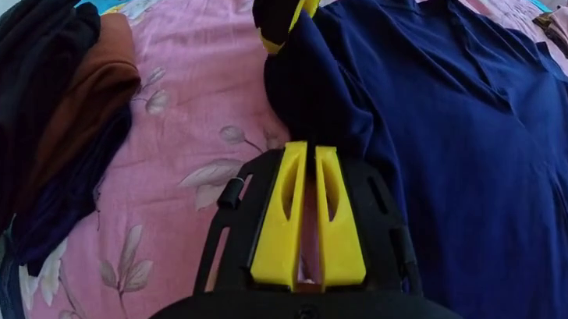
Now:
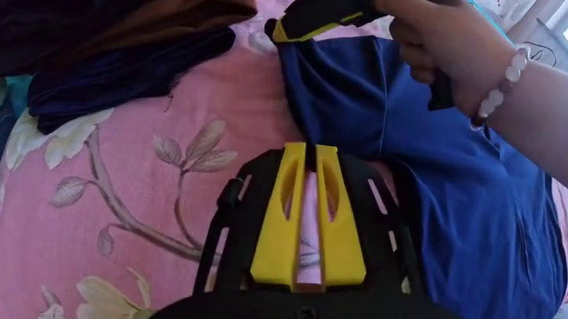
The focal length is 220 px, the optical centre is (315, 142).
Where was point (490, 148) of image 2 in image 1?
[496, 103]
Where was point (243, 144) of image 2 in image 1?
[159, 248]
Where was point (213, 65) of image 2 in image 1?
[121, 159]
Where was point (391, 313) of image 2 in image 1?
on the gripper
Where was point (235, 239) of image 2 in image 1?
on the gripper
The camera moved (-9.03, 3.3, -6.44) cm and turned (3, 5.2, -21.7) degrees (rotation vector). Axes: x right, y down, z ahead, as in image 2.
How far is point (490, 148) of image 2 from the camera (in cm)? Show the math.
Match in image 1: (496, 103)
Lens distortion: too large to triangulate
Estimated depth ≈ 28.3 cm
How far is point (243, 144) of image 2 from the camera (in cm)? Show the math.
Match in image 1: (159, 248)
Lens distortion: too large to triangulate
Estimated depth ≈ 17.9 cm
